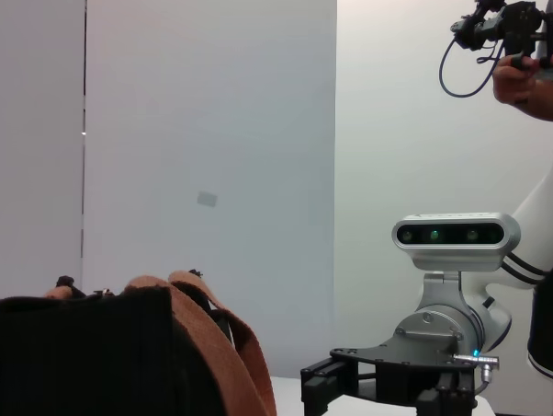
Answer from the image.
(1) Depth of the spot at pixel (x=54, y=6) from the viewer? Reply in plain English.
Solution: It's 80.0 cm away.
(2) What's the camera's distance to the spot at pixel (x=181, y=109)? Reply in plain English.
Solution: Estimated at 88.4 cm.
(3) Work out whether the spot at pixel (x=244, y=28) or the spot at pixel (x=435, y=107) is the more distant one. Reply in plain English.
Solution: The spot at pixel (x=435, y=107) is farther.
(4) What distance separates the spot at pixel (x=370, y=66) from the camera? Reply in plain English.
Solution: Looks like 232.2 cm.
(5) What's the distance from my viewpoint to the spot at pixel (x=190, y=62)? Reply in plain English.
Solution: It's roughly 88.5 cm from the lens.
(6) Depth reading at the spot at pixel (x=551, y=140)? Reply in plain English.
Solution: Maybe 211.1 cm.
